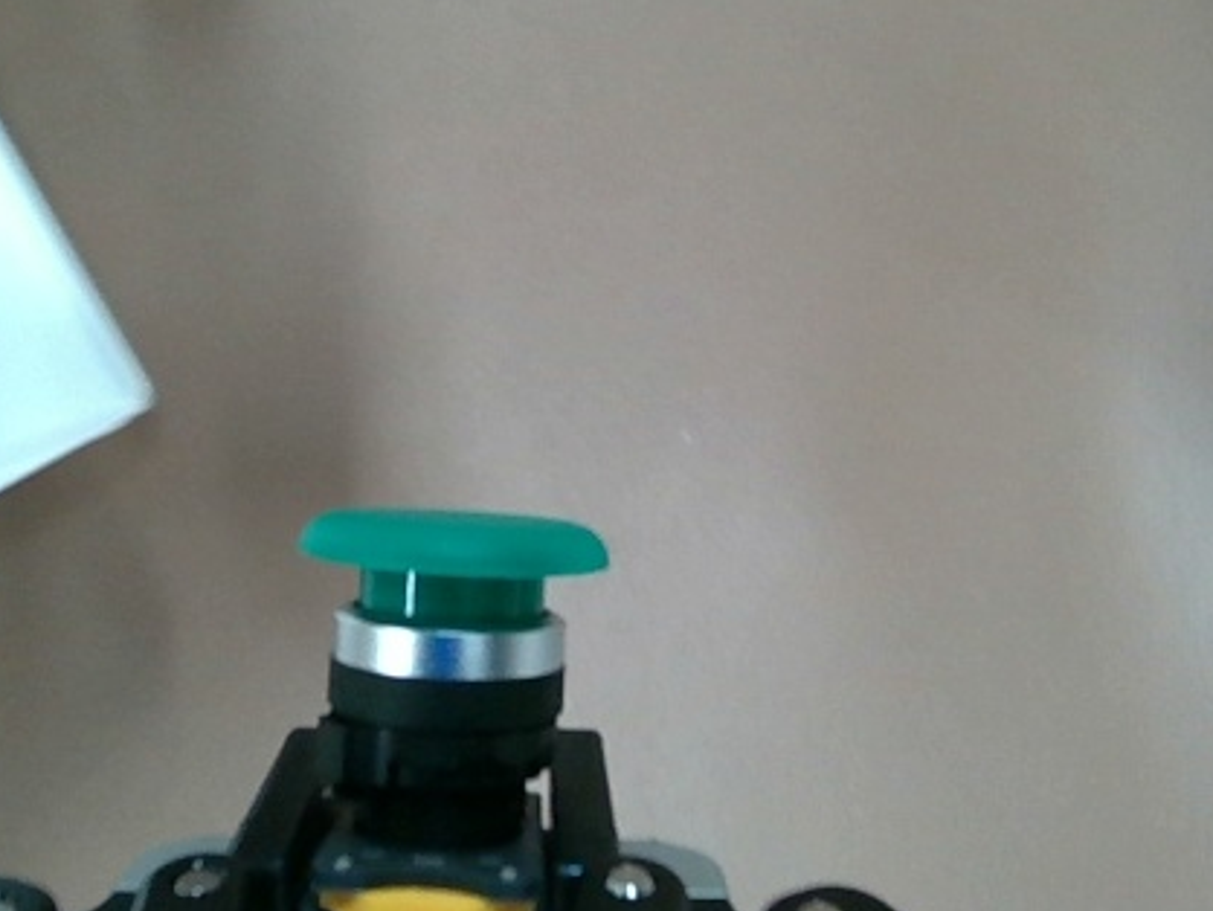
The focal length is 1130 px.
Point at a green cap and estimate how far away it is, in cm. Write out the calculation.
Location: (454, 570)
Endpoints: (454, 512), (454, 628)
Apparent size = 628 - 512 = 116 px
True size ≈ 1.4 cm
Depth = focal length · true size / apparent size = 1130 · 1.4 / 116 = 13.6 cm
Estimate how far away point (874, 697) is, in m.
0.36
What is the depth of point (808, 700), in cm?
36.0
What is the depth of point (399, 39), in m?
0.36
